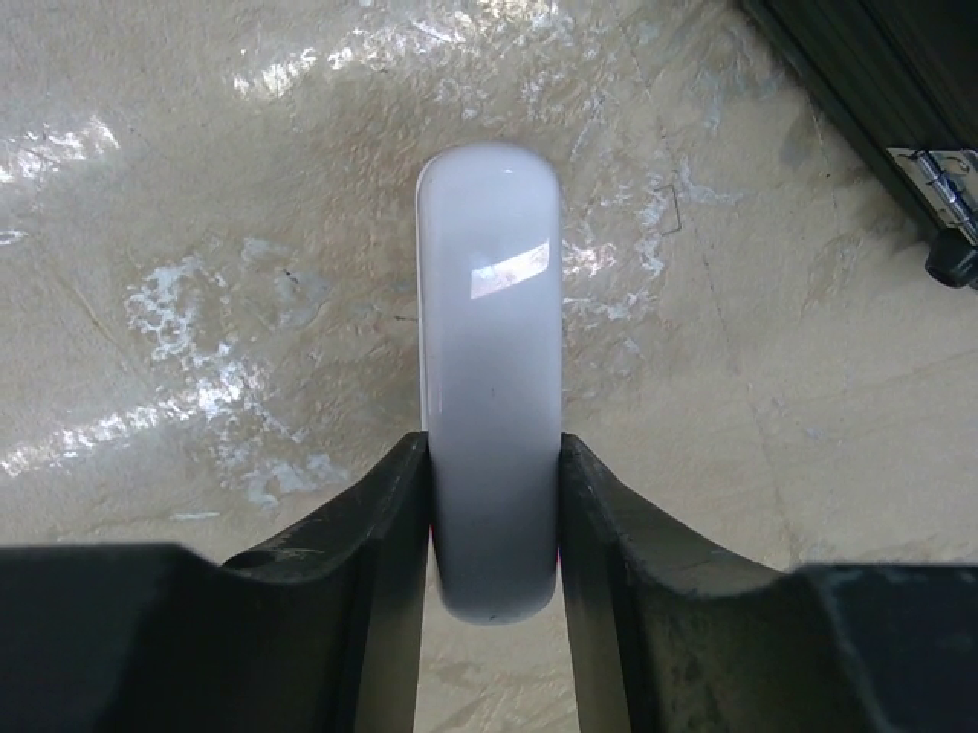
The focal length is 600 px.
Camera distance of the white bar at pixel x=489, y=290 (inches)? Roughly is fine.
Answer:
5
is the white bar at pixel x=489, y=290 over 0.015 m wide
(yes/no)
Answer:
yes
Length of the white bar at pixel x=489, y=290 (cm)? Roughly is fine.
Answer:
10
